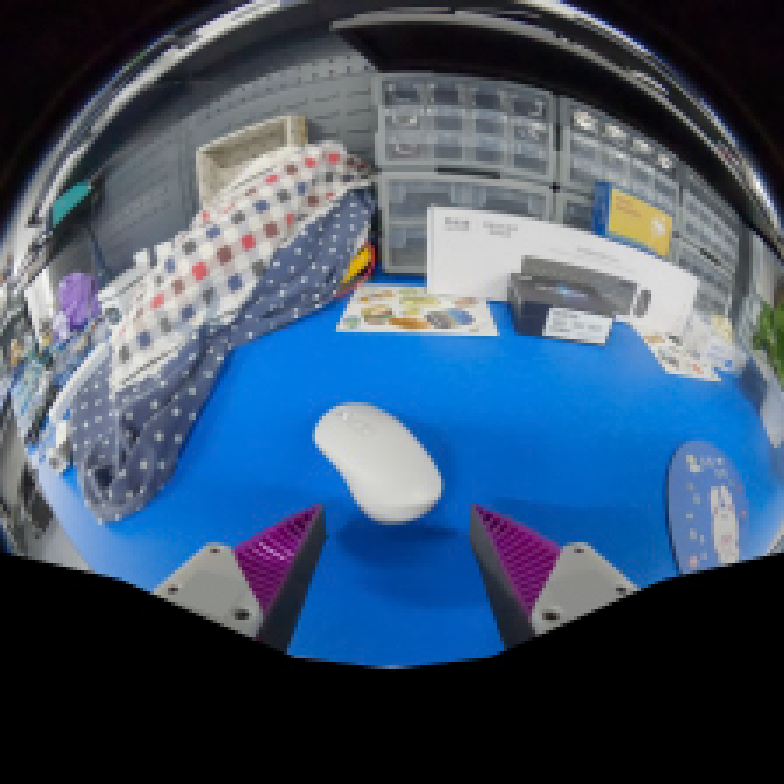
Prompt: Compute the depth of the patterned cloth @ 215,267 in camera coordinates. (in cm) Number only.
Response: 30.0

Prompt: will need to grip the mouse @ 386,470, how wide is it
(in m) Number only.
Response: 0.058

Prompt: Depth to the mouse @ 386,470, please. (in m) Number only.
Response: 0.203

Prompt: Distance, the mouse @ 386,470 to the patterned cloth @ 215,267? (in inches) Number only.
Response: 12.1

